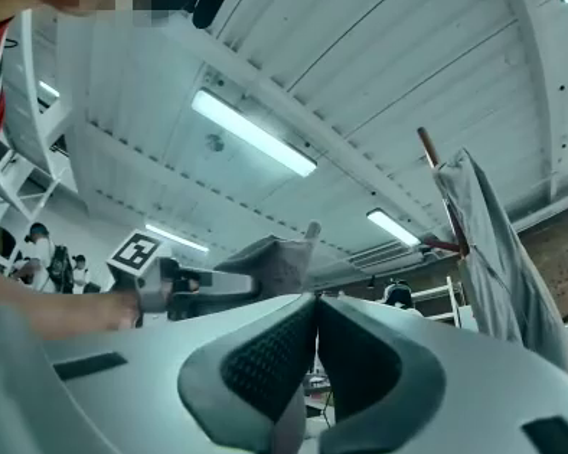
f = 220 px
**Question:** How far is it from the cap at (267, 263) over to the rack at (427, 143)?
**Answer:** 1.8 feet

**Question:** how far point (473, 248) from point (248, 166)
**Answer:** 8.2 feet

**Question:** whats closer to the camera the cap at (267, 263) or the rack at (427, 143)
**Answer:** the cap

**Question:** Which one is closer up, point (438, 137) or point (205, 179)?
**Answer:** point (438, 137)

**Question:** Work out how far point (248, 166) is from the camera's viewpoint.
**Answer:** 8.4 feet

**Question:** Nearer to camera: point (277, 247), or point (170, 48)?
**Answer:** point (277, 247)

